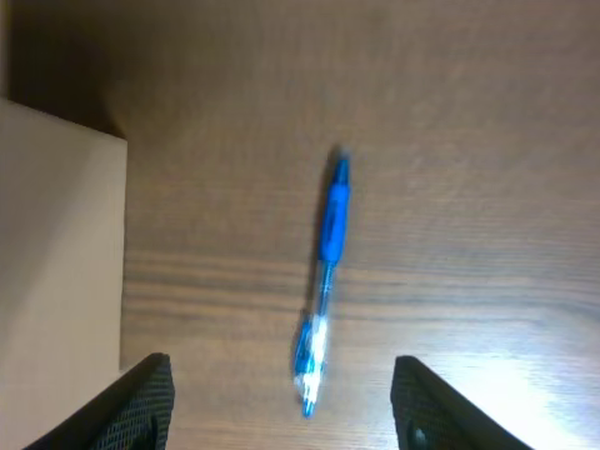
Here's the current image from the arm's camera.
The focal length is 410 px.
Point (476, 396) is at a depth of 22.7 cm.
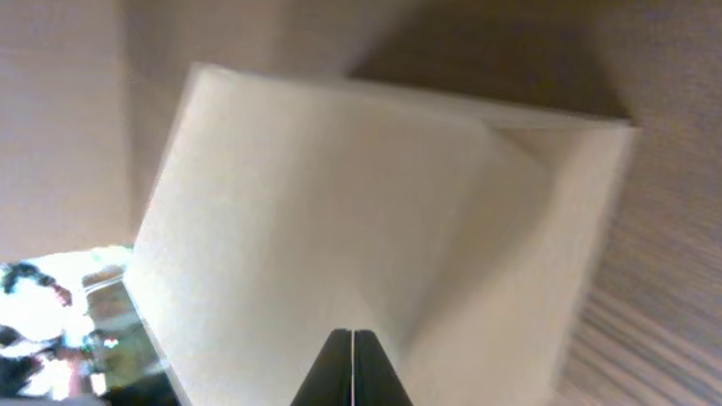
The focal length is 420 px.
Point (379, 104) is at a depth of 13.8 cm.
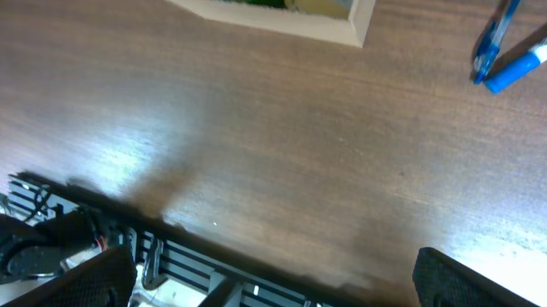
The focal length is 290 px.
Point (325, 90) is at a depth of 32.0 cm.
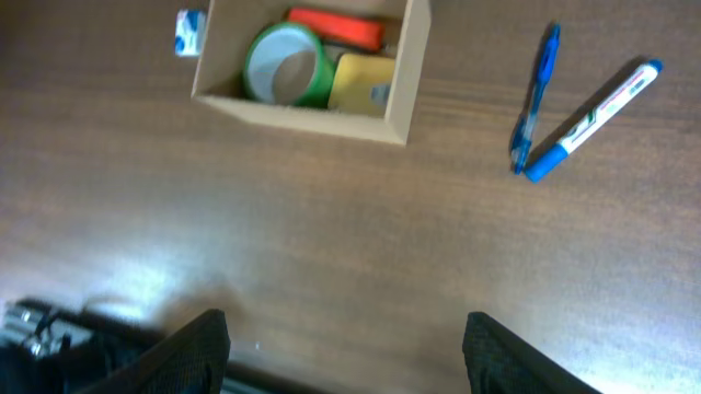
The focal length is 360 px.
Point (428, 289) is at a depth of 35.8 cm.
